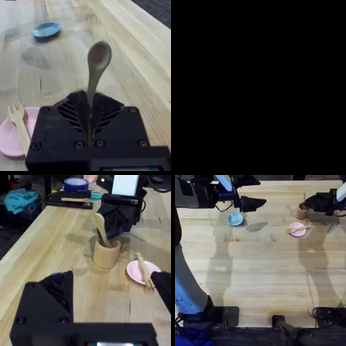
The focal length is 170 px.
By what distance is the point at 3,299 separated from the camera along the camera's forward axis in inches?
13.31

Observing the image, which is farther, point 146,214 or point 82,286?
point 146,214

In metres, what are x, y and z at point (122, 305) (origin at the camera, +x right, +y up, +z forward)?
(0.073, -0.091, 0.351)

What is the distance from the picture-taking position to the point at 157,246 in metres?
0.513

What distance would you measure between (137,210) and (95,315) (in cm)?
27.0

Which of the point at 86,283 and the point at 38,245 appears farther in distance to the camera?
the point at 38,245

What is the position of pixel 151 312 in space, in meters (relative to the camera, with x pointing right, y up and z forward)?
(0.128, -0.101, 0.345)

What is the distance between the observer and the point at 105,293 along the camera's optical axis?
0.370m

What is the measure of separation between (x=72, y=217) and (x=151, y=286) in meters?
0.356

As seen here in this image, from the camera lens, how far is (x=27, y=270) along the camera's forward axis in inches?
15.82

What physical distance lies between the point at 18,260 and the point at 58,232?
0.163 m

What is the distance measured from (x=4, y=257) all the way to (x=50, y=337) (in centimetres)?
38.9

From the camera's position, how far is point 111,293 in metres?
0.371

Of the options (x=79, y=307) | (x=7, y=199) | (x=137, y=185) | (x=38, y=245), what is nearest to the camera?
(x=79, y=307)

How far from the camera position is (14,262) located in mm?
421

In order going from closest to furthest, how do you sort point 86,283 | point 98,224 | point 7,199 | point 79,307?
point 79,307 < point 98,224 < point 86,283 < point 7,199

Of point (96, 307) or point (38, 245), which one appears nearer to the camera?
point (96, 307)

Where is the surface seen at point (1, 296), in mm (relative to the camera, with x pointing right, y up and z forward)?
(-171, -74, 341)

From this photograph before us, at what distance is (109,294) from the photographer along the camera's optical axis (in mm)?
370

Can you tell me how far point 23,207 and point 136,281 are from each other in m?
1.726

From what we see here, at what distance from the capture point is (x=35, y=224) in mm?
561

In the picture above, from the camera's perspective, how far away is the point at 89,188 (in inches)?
32.10

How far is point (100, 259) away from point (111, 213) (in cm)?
11.2
